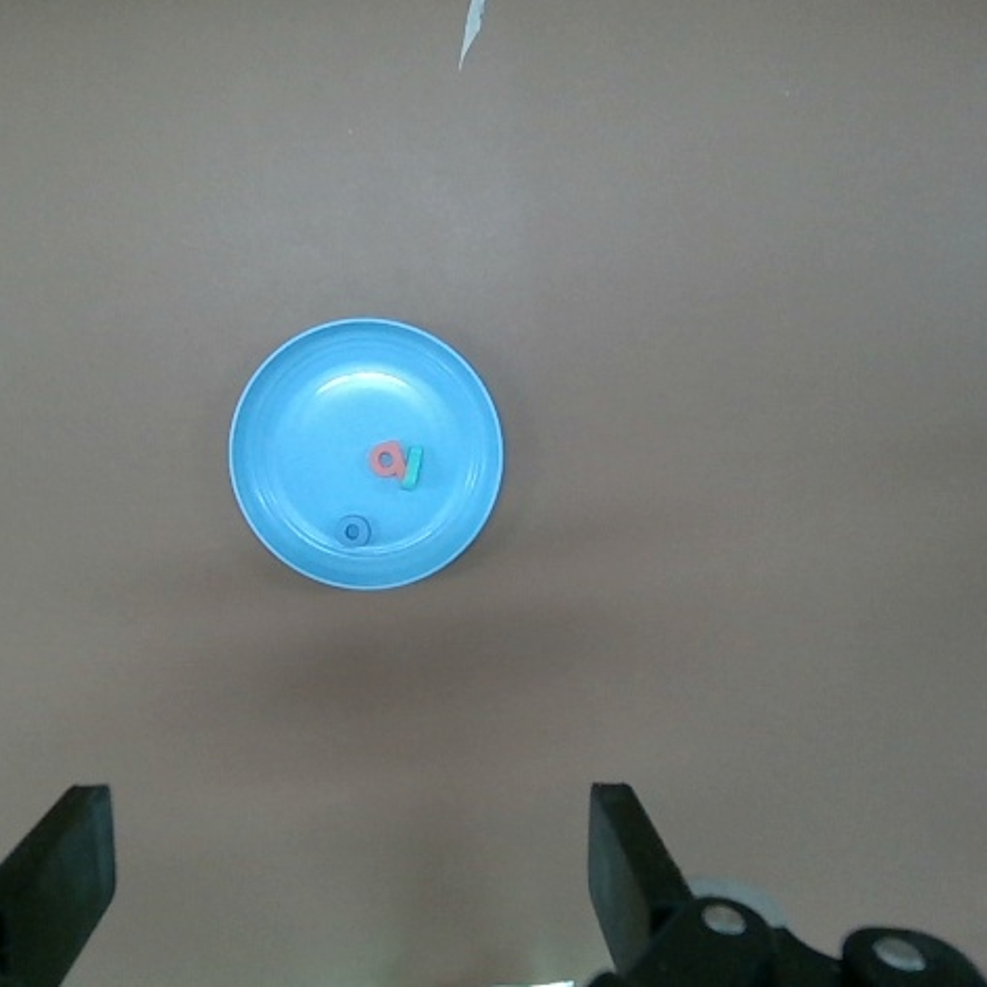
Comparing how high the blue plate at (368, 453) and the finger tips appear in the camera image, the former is higher.
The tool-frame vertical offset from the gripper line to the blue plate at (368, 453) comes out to 0.05 metres up.
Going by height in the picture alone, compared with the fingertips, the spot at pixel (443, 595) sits higher.
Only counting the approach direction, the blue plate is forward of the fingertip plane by 0.45 metres.
